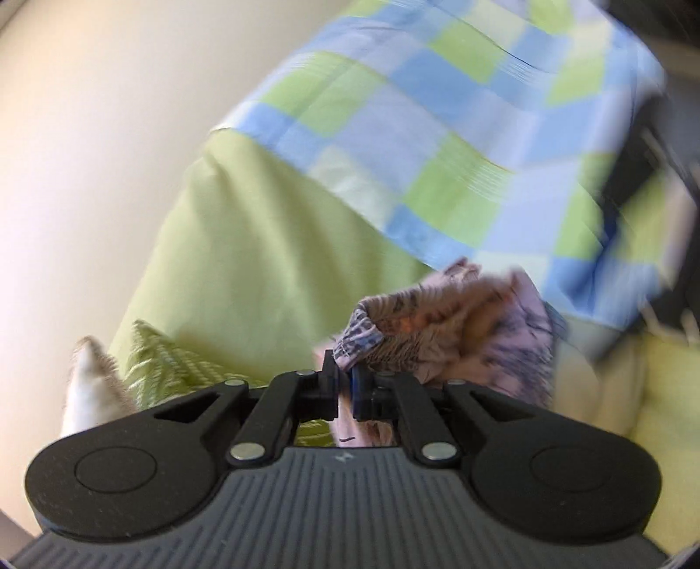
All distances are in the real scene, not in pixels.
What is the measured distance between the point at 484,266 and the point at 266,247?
344 mm

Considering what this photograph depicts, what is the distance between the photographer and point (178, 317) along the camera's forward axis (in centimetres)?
49.1

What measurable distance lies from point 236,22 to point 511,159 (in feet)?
2.788

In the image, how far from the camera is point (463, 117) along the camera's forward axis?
1.723ft

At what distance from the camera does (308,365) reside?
1.819ft

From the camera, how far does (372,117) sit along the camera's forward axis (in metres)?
0.498

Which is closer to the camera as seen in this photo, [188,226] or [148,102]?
[188,226]

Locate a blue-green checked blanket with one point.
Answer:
[460, 131]

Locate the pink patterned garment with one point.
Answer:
(464,333)

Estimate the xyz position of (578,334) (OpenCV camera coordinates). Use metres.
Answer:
(0.203, 0.046, 0.228)

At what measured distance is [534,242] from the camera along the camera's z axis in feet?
1.269

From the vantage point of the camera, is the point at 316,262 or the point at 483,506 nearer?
the point at 483,506

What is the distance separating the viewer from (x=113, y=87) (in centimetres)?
65.6

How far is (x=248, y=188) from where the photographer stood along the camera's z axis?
50.7 cm

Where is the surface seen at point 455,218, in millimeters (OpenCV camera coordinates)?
(183, -104, 510)

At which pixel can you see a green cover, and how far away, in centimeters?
[263, 253], 52.3 centimeters

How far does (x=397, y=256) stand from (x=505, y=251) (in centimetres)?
18.7

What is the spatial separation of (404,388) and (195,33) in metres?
1.069

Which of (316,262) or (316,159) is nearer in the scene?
(316,159)

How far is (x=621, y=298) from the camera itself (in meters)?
0.237
